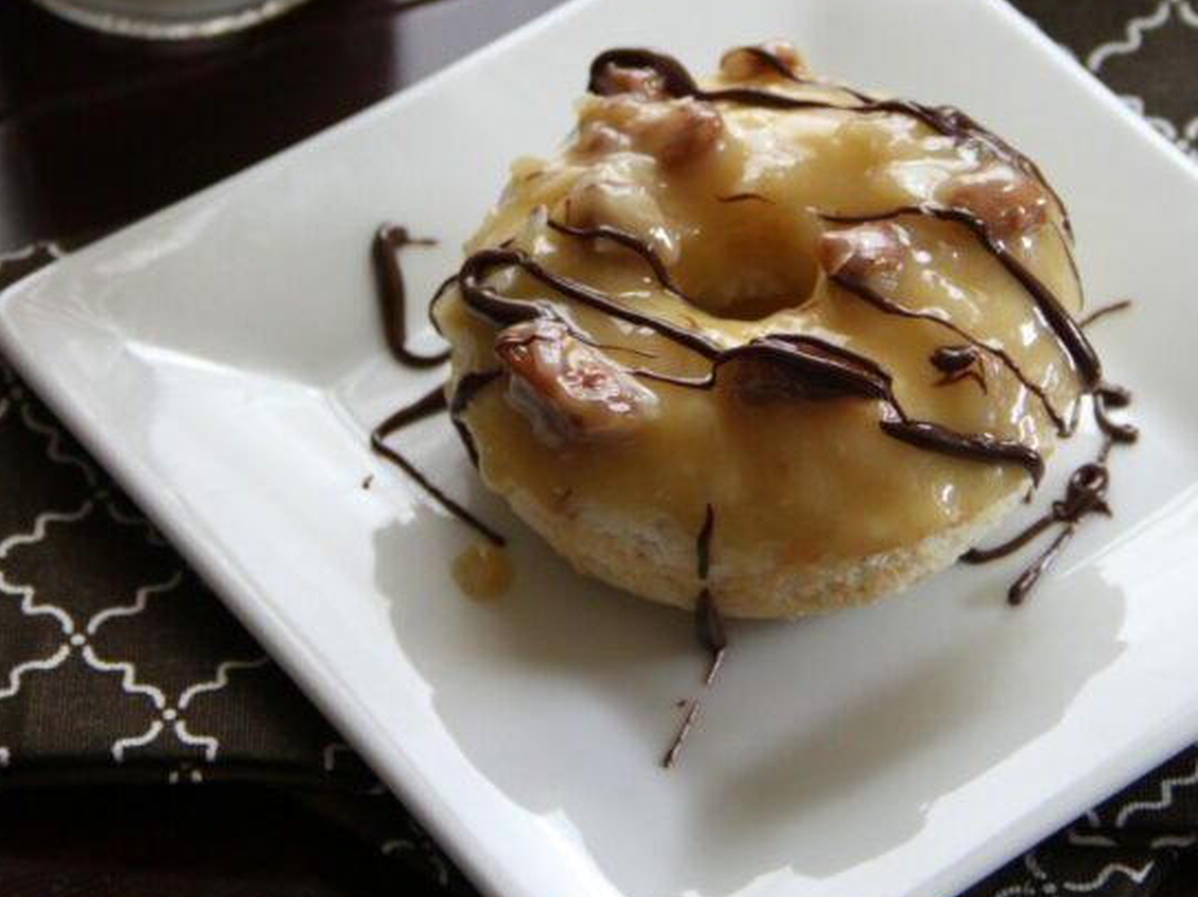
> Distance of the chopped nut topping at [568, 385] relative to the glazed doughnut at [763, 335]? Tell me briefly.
Looks like 2.7 centimetres.
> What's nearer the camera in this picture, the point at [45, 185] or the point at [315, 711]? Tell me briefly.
The point at [315, 711] is nearer the lens.
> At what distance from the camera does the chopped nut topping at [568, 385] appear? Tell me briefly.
46.4 centimetres.
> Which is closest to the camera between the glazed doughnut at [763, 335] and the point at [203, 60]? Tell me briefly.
I'd say the glazed doughnut at [763, 335].
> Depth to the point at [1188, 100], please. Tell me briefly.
Roughly 56.1 centimetres from the viewpoint.
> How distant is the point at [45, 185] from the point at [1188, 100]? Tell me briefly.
That's roughly 18.1 centimetres.
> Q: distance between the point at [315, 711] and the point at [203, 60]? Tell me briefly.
Estimated: 13.9 centimetres.
